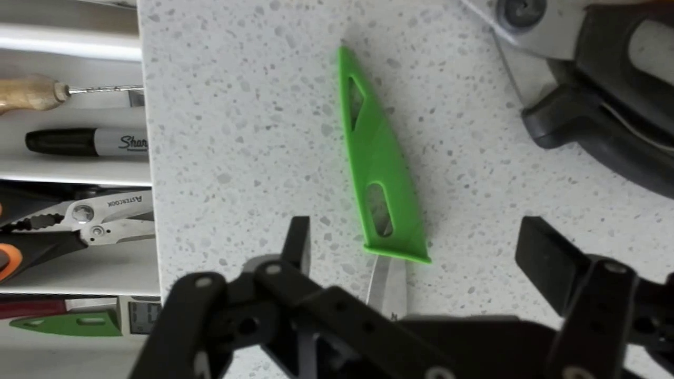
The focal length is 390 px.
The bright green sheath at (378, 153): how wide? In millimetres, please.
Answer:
approximately 25 millimetres
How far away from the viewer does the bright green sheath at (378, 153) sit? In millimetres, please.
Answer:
approximately 168 millimetres
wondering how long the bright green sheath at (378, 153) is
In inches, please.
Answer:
approximately 3.3 inches
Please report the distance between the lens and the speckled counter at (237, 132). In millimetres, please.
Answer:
approximately 167 millimetres
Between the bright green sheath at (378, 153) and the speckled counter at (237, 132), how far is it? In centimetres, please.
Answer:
approximately 6.1 centimetres
